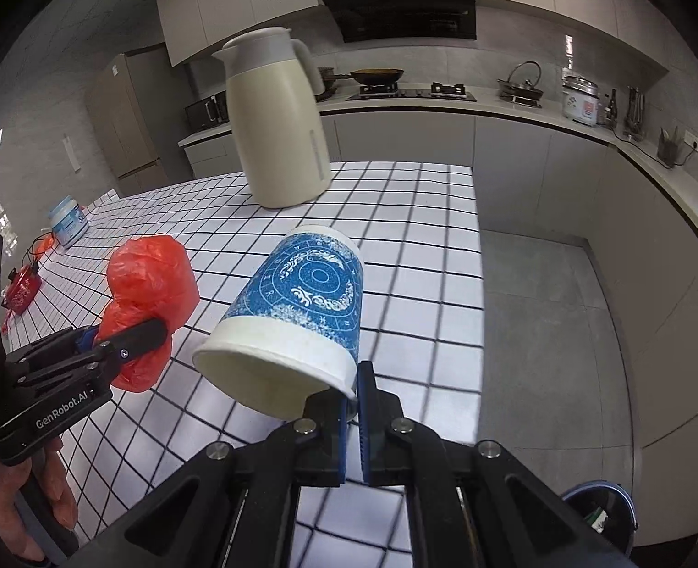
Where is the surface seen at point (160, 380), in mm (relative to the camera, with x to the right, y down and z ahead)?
(-180, 89, 212)

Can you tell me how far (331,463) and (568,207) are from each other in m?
1.88

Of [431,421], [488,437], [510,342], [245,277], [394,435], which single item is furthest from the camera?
[510,342]

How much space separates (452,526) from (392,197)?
370 mm

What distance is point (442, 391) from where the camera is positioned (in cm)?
17.8

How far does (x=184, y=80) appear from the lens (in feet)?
5.45

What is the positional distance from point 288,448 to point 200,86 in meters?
2.87

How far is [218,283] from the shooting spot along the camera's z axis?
0.30 meters

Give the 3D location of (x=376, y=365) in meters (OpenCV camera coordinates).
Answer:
(0.020, 0.060, 0.200)

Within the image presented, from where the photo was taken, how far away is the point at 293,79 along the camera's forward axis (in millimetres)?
286

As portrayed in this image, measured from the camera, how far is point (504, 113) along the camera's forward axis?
1.08 metres

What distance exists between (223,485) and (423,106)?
157.9 cm

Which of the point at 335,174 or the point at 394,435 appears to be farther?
the point at 335,174

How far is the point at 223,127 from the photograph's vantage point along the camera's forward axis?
160.2 centimetres

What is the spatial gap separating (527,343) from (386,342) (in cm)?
117.8

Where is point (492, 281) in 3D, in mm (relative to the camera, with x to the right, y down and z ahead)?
(758, -22, 1350)

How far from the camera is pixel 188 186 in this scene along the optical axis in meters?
0.58

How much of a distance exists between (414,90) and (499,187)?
2.543 ft

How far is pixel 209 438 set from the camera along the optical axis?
0.17 m

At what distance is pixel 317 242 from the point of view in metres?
0.12

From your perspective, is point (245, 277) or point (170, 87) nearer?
point (245, 277)

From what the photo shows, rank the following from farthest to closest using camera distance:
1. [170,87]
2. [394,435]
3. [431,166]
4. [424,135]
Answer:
[170,87], [424,135], [431,166], [394,435]

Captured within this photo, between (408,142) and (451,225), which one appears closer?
(451,225)
